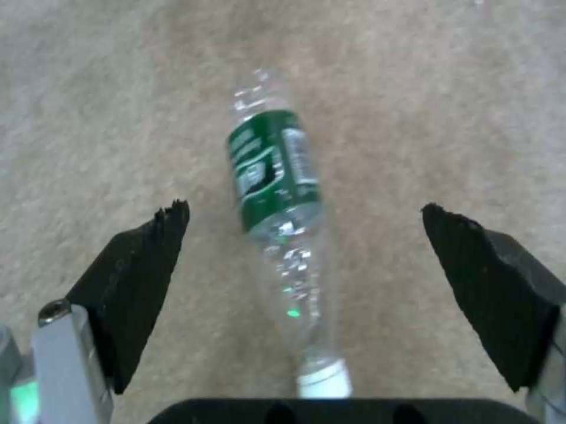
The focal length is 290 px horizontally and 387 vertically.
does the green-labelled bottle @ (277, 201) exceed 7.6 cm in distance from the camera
Yes.
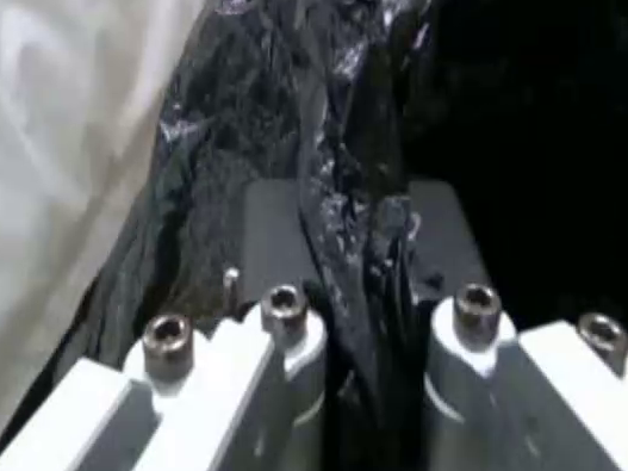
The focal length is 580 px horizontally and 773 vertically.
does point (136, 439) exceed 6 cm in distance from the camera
Yes.
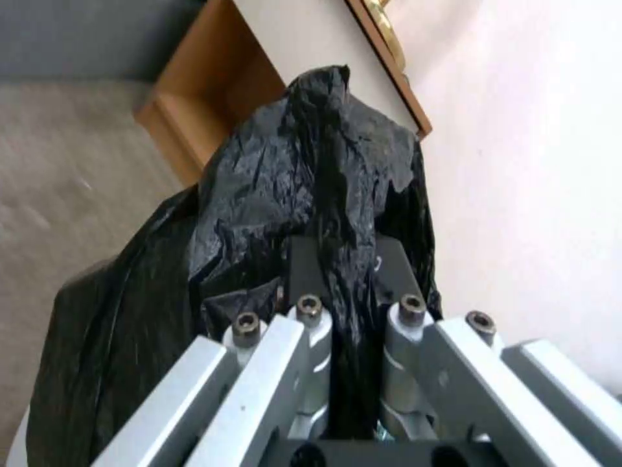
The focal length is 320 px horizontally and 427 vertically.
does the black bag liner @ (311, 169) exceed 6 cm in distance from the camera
Yes.
